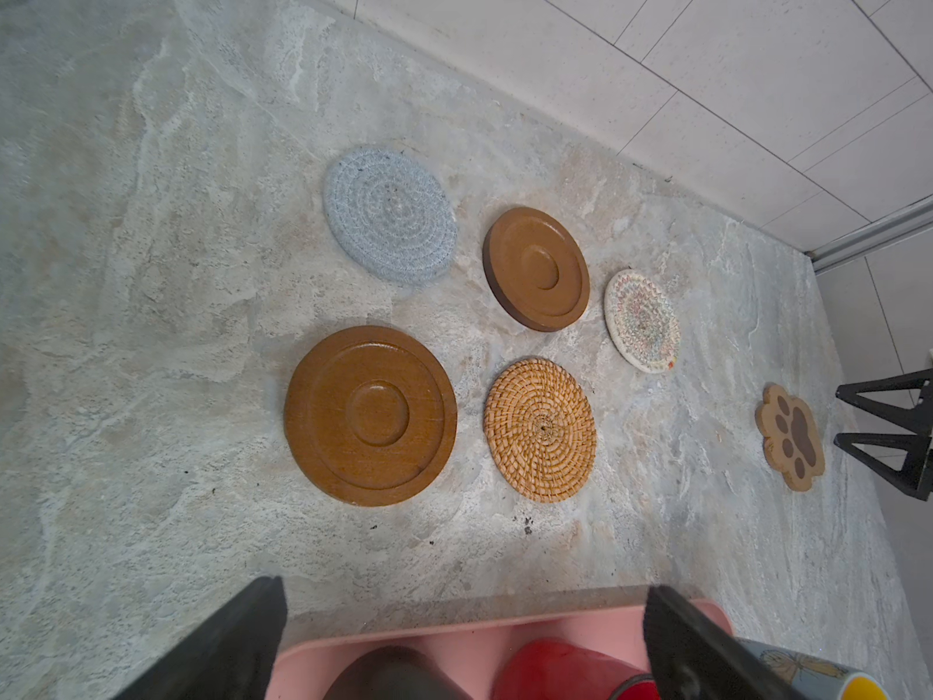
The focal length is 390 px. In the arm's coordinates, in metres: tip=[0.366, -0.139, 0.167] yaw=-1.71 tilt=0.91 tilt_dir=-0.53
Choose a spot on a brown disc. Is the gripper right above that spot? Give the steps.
Brown disc: at (369, 414)
Spot straight below the gripper: (338, 557)
Gap right in the image ≈ 0.009 m
Gap up in the image ≈ 0.079 m
Image right, in the arm's axes = (cos(yaw), sin(yaw)) = (cos(-1.71), sin(-1.71)) = (-0.139, -0.990)
Image up, in the arm's axes = (-sin(yaw), cos(yaw)) = (0.990, -0.139)
Move = gap right × image right + gap up × image up = 0.009 × (-0.139, -0.990) + 0.079 × (0.990, -0.139) = (0.077, -0.020) m
New position = tip + move = (0.366, -0.139) + (0.077, -0.020) = (0.443, -0.159) m
Distance to move = √(0.077² + (-0.020)²) = 0.080 m
Lined up (within 0.02 m)? 0.080 ≥ 0.02, so no
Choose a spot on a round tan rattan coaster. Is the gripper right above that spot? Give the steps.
Round tan rattan coaster: at (540, 431)
Spot straight below the gripper: (338, 557)
Gap right in the image ≈ 0.146 m
Gap up in the image ≈ 0.081 m
Image right, in the arm's axes = (cos(yaw), sin(yaw)) = (cos(-1.71), sin(-1.71)) = (-0.139, -0.990)
Image up, in the arm's axes = (-sin(yaw), cos(yaw)) = (0.990, -0.139)
Move = gap right × image right + gap up × image up = 0.146 × (-0.139, -0.990) + 0.081 × (0.990, -0.139) = (0.060, -0.156) m
New position = tip + move = (0.366, -0.139) + (0.060, -0.156) = (0.426, -0.295) m
Distance to move = √(0.060² + (-0.156)²) = 0.167 m
Lined up (within 0.02 m)? 0.167 ≥ 0.02, so no
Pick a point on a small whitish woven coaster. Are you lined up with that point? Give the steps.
Small whitish woven coaster: at (642, 322)
Spot straight below the gripper: (338, 557)
Gap right in the image ≈ 0.278 m
Gap up in the image ≈ 0.197 m
Image right, in the arm's axes = (cos(yaw), sin(yaw)) = (cos(-1.71), sin(-1.71)) = (-0.139, -0.990)
Image up, in the arm's axes = (-sin(yaw), cos(yaw)) = (0.990, -0.139)
Move = gap right × image right + gap up × image up = 0.278 × (-0.139, -0.990) + 0.197 × (0.990, -0.139) = (0.156, -0.303) m
New position = tip + move = (0.366, -0.139) + (0.156, -0.303) = (0.522, -0.442) m
Distance to move = √(0.156² + (-0.303)²) = 0.341 m
Lined up (within 0.02 m)? 0.341 ≥ 0.02, so no
